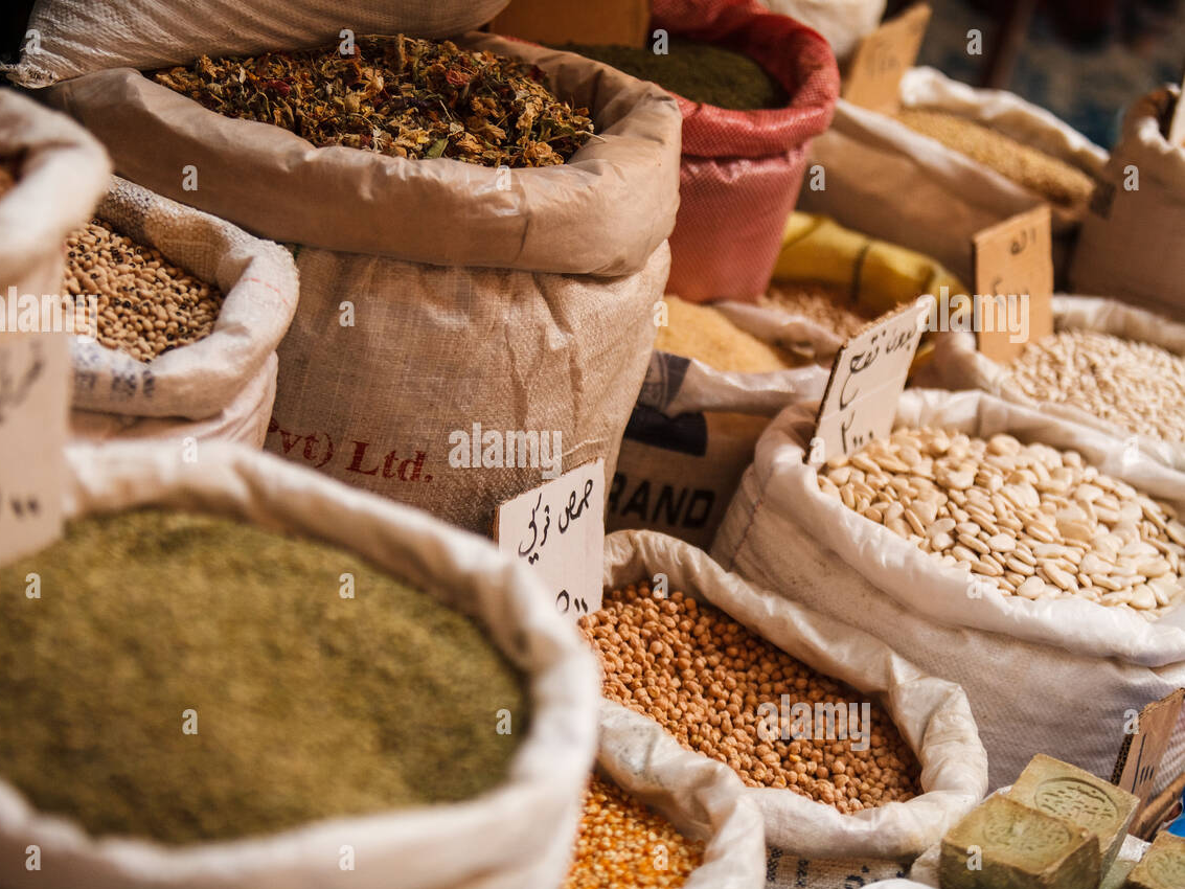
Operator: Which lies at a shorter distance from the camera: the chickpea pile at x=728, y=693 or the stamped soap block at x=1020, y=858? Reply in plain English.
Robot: Closer: the stamped soap block
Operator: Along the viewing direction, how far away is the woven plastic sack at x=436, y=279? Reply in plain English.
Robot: I'd say 1.2 meters.
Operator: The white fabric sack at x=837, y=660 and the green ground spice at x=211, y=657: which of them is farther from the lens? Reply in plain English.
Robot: The white fabric sack is further.
